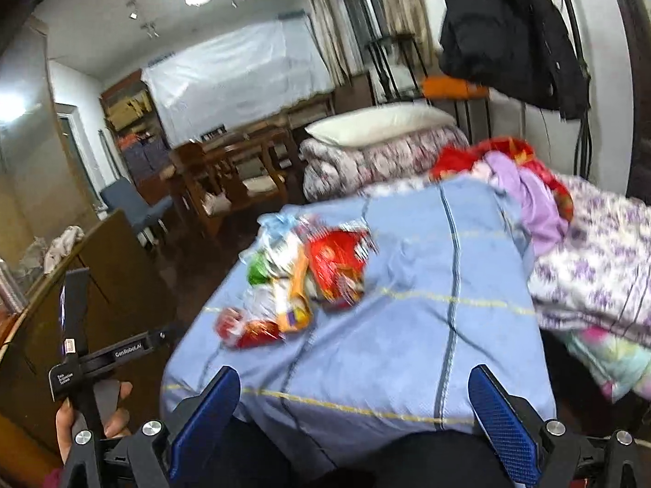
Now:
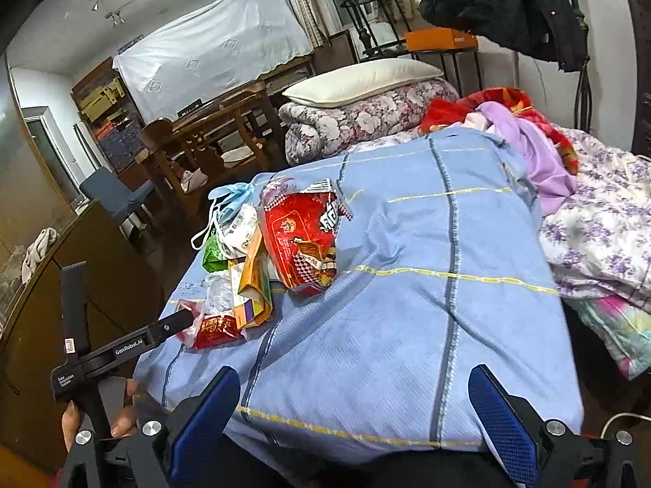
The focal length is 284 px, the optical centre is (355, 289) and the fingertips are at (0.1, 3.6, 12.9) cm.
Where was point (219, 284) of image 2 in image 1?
[262, 295]
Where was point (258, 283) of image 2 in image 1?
[304, 295]
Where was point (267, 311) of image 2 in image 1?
[307, 319]
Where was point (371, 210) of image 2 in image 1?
[392, 247]
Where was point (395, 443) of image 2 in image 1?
[407, 420]
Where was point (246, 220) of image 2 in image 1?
[290, 245]
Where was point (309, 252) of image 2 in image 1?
[346, 275]
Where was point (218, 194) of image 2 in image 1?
[267, 221]
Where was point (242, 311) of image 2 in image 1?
[284, 318]
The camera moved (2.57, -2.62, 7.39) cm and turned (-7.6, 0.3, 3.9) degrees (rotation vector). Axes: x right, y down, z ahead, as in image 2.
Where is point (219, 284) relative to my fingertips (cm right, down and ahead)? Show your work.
In image 1: (262, 295)
Lens distortion: too large to triangulate
Depth ≈ 30.1 cm
Right of the camera ≈ -15.7 cm
Down from the camera ≈ -0.6 cm
Offset = (right, down, depth) − fingertips = (-15.7, -0.6, 30.1) − (0.1, 3.6, 12.9) = (-15.8, -4.2, 17.2) cm
Between the fingers? no
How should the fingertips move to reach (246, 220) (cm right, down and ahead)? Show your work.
In image 1: (290, 245)
Lens distortion: too large to triangulate
Depth ≈ 29.6 cm
Right of the camera ≈ -12.2 cm
Down from the camera ≈ -7.7 cm
Offset = (right, down, depth) − fingertips = (-12.2, -7.7, 29.6) − (0.1, 3.6, 12.9) = (-12.3, -11.3, 16.7) cm
Between the fingers? no
